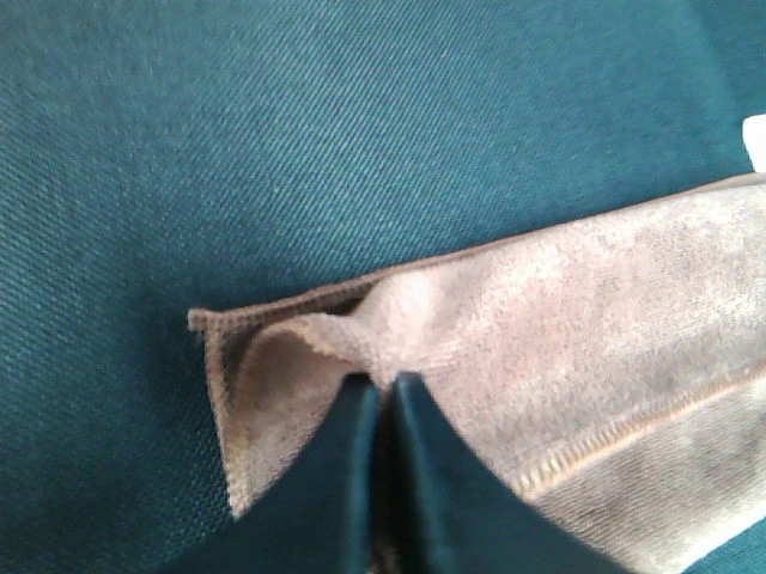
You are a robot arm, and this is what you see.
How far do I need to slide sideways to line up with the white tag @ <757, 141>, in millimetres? Looks like 175 mm to the right.
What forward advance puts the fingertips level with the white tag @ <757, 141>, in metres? About 0.171 m, forward only.
